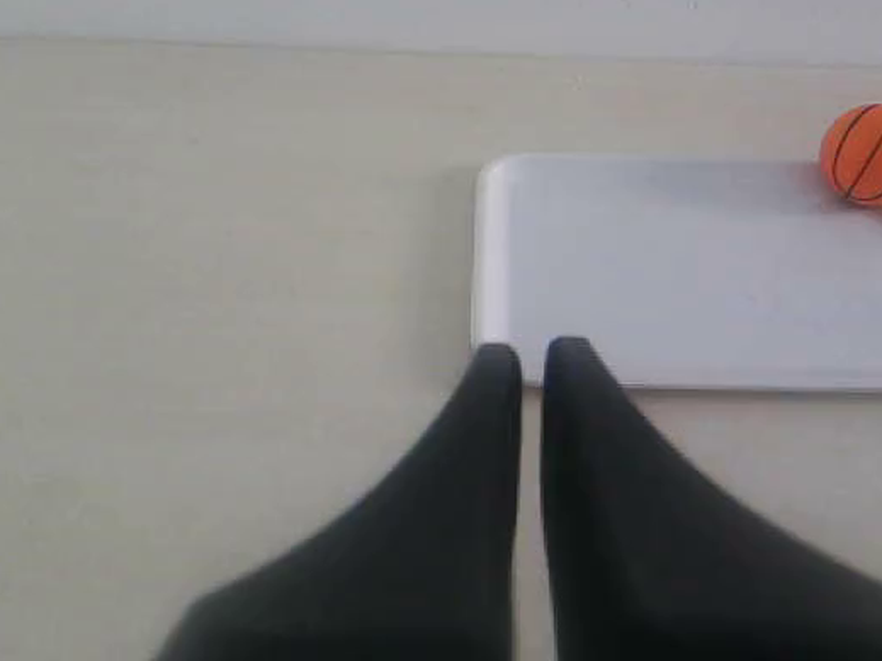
Q1. Suppose the image is mirrored across its horizontal midline. Is the white tray @ 740,338 then right or left of centre?
A) right
B) left
A1. A

Q2. If a tool sits on the left side of the ball @ 876,152 in the camera's view and pushes it sideways, will the ball @ 876,152 move away from the gripper?
A) no
B) yes
A2. B

Q3. Would cropping away the right half of the photo leave the ball @ 876,152 in it?
A) yes
B) no
A3. B

